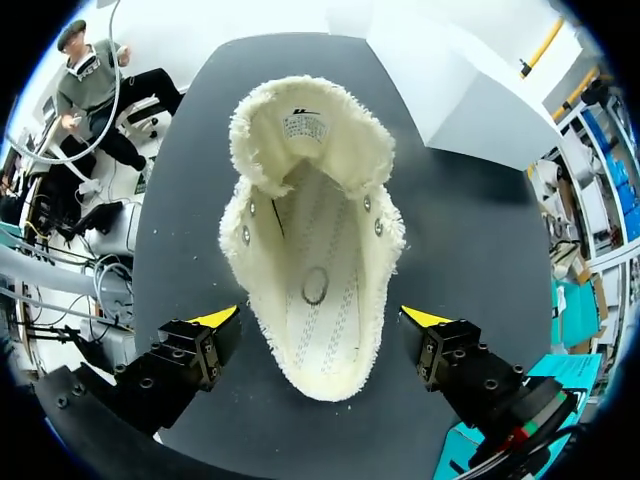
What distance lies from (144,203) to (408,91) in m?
0.403

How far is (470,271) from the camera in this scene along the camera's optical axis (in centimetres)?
20.4

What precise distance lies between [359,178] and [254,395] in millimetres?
204

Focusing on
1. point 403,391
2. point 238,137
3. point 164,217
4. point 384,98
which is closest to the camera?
point 238,137

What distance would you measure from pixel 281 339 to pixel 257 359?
0.064 metres

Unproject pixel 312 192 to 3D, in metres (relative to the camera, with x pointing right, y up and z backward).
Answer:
(-0.009, 0.043, -0.201)

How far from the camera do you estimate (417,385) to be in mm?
164

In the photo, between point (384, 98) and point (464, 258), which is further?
point (384, 98)

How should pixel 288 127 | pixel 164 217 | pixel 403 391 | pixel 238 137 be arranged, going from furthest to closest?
pixel 164 217, pixel 403 391, pixel 288 127, pixel 238 137

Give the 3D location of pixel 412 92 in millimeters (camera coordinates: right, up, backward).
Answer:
(137, 218, -241)

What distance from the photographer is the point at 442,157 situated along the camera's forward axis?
24.5 centimetres

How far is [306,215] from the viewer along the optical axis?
194 millimetres

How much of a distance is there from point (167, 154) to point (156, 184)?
4.7 centimetres

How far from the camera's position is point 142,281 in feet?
0.548

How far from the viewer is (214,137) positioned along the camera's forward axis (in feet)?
0.727

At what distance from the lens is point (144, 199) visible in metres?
0.192

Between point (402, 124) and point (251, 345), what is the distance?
32.4 centimetres

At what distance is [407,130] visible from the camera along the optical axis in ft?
0.823

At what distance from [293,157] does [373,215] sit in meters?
0.067

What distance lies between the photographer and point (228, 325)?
0.093 meters

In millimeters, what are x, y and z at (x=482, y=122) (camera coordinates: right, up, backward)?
(204, 145, -178)

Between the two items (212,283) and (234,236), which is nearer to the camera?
(234,236)
